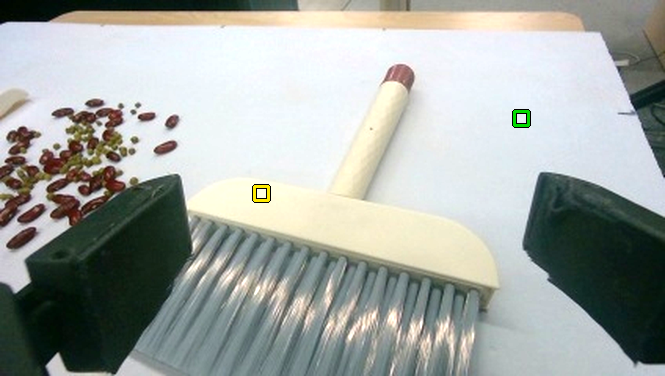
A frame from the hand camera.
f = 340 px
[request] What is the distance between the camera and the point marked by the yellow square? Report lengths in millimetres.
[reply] 190
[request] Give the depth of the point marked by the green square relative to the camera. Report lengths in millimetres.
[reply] 239
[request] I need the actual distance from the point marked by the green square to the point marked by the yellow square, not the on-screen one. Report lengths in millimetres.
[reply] 187
